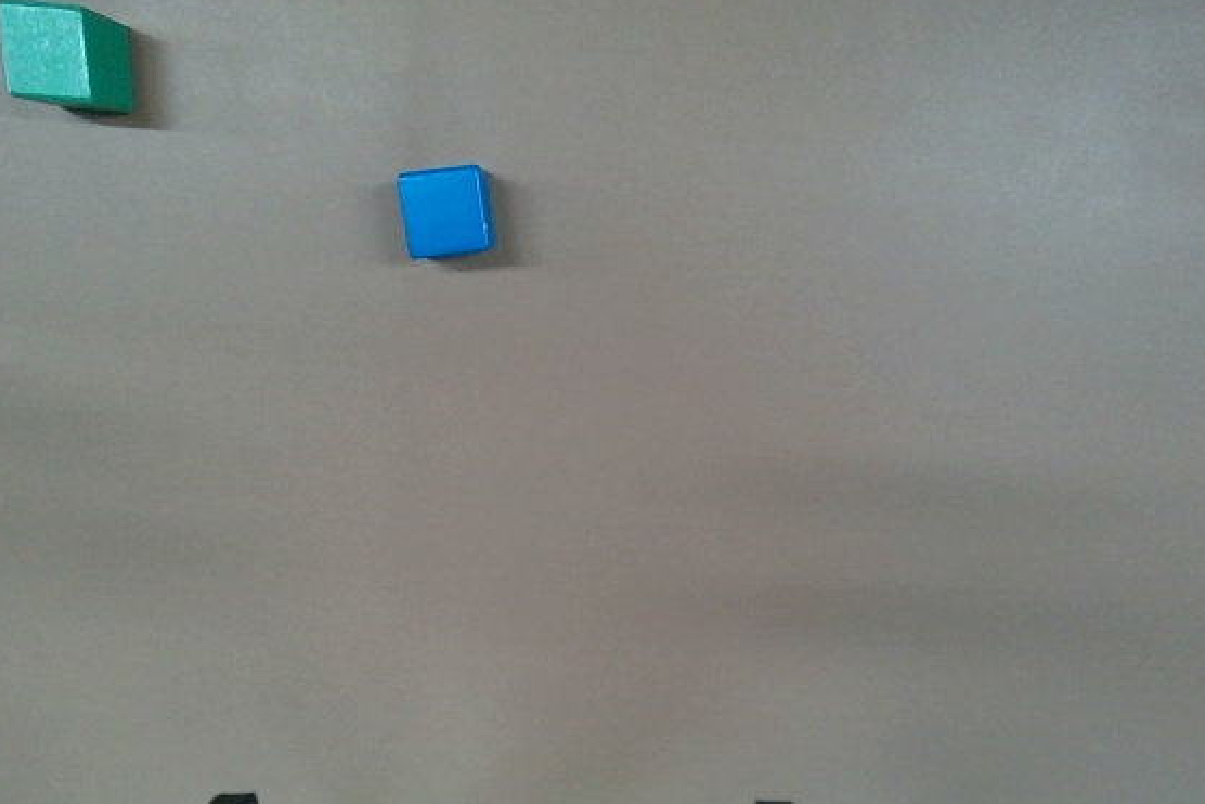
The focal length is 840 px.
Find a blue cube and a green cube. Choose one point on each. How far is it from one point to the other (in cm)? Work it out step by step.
Blue cube: at (447, 215), depth ≈ 51.0 cm
Green cube: at (63, 53), depth ≈ 47.7 cm
Gap in the image plane ≈ 23.1 cm
Depth gap = 51.0 − 47.7 = 3.3 cm
Distance = √(gap in the image plane² + depth gap²) = √(23.1² + 3.3²) = 23.3 cm
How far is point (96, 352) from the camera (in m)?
0.581
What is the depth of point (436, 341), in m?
0.578
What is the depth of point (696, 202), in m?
0.547
